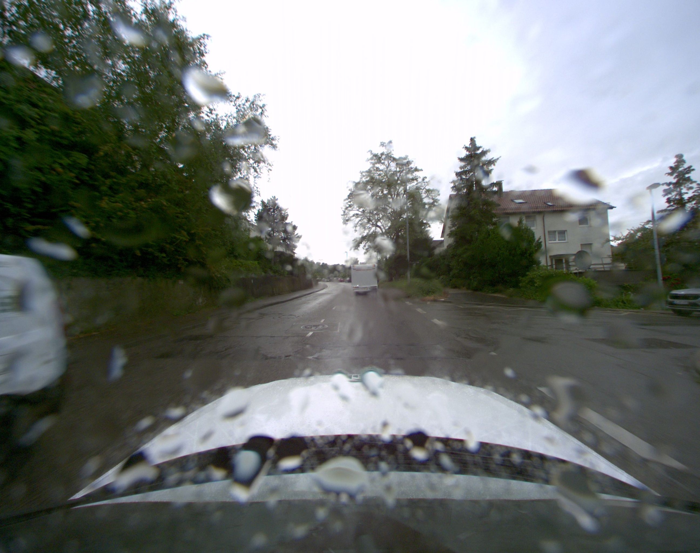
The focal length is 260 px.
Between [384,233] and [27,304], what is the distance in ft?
92.8

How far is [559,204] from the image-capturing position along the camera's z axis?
1071 inches

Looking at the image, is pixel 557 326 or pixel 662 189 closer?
pixel 557 326

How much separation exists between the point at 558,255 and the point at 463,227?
12742 millimetres

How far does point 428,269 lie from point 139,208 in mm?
28423

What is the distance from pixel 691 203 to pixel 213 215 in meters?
23.5

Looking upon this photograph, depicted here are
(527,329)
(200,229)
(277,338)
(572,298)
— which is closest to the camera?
(277,338)

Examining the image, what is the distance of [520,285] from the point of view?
17.4 meters

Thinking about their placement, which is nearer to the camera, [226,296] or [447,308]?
[447,308]

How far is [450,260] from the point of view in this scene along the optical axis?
25.3m

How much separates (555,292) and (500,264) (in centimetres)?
338

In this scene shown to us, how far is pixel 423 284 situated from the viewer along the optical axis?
17283mm

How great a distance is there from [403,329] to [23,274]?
706 cm

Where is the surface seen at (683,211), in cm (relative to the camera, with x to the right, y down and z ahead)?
(1757, -337, 1401)

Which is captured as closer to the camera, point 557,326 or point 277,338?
point 277,338

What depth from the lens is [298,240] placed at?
2744cm

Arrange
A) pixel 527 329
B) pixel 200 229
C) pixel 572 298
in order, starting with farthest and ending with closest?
pixel 572 298
pixel 200 229
pixel 527 329

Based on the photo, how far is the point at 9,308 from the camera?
6.71 feet

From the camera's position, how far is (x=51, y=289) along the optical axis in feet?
7.73

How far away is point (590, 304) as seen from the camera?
13.2 metres

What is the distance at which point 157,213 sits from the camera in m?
9.18

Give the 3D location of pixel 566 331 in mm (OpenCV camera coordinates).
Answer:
(5850, 1547, 7222)

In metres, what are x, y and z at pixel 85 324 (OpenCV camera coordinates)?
(-2.66, 0.48, 2.58)
